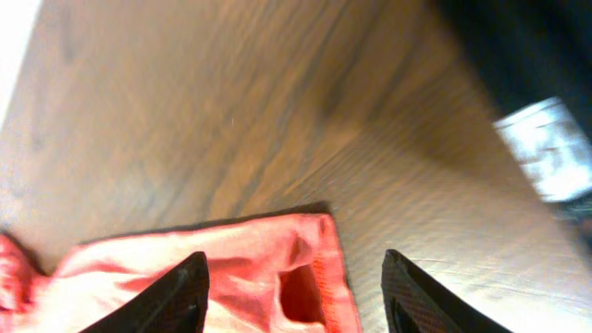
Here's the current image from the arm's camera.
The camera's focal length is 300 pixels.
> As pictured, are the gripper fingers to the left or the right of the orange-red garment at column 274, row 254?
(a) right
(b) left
(a)
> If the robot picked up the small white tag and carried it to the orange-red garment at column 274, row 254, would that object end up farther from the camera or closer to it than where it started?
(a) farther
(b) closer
(a)
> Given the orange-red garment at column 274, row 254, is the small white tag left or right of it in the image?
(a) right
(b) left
(a)
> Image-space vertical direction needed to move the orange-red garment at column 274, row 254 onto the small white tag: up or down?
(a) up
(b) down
(a)
